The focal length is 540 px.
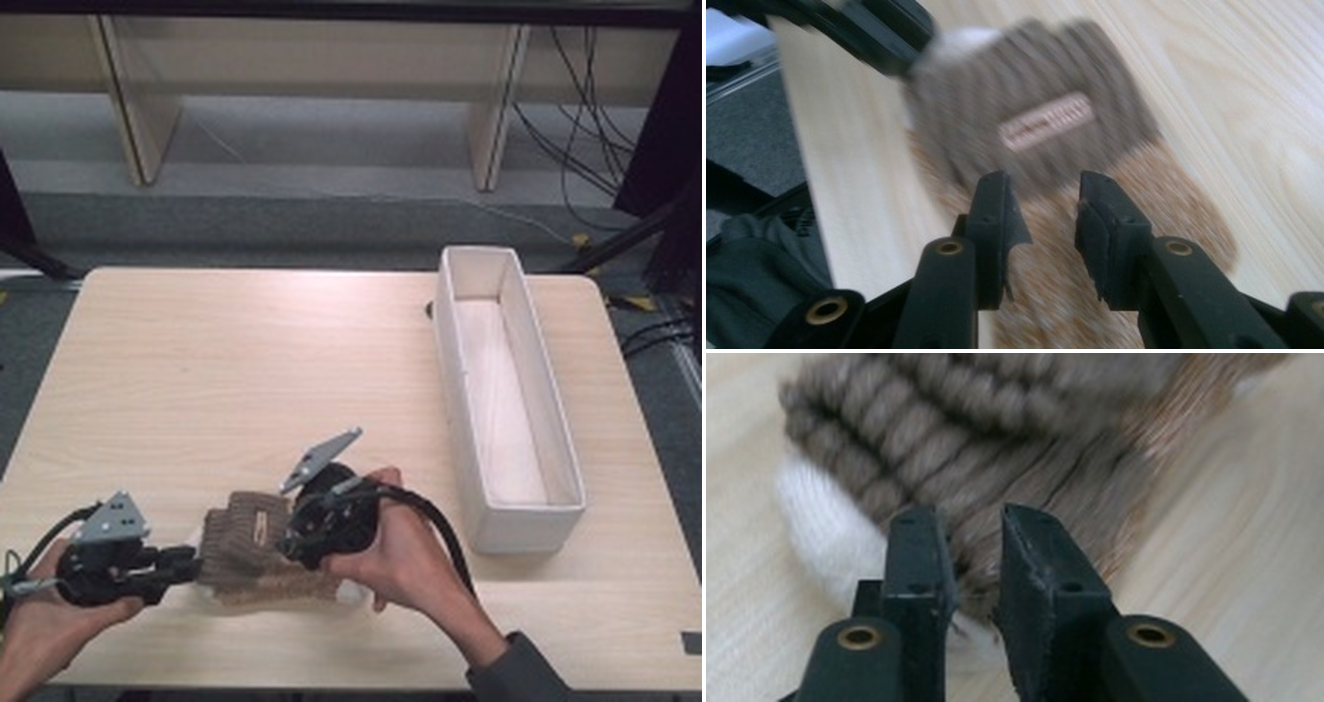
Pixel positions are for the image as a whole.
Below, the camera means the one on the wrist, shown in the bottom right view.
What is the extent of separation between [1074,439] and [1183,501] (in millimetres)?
98

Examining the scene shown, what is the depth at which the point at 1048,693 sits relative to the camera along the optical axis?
0.078m

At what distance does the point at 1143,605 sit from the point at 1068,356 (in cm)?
9.7

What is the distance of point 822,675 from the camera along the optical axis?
2.40 inches

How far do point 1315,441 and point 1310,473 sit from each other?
1.9 cm

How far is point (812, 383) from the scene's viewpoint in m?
0.122

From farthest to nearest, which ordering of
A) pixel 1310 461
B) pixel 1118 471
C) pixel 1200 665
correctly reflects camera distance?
pixel 1310 461 → pixel 1118 471 → pixel 1200 665

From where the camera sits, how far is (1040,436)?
11.3 cm

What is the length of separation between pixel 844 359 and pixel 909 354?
19 millimetres

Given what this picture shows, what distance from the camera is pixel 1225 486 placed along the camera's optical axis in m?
0.215

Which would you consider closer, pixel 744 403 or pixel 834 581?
pixel 834 581

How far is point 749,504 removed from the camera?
0.153m

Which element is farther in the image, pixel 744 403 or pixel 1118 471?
pixel 744 403

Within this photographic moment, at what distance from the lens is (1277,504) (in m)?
0.218

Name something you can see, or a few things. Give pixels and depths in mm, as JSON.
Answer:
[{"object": "ribbed cuff", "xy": [986, 376], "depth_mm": 105}]

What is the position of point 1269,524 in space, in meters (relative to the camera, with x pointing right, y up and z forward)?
(0.091, 0.002, 0.212)

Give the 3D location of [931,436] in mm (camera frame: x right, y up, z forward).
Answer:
(-17, 19, 110)

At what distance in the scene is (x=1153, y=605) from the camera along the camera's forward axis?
18.0 centimetres
